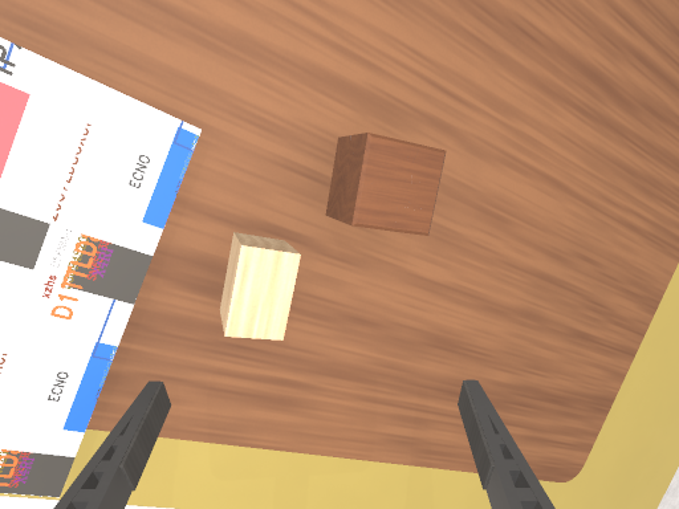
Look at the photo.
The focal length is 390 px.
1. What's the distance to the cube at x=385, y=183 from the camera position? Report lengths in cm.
Its depth is about 13.4 cm.
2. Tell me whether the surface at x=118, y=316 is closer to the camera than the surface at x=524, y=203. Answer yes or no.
yes
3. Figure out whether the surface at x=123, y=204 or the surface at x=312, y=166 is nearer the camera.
The nearer one is the surface at x=123, y=204.
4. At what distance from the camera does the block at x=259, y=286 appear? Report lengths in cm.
It's 13.2 cm away.
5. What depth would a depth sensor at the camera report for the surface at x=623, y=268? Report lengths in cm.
That's 23.2 cm.
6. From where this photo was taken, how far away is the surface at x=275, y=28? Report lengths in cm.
It's 14.0 cm away.
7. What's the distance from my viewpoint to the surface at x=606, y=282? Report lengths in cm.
Maybe 23.0 cm.
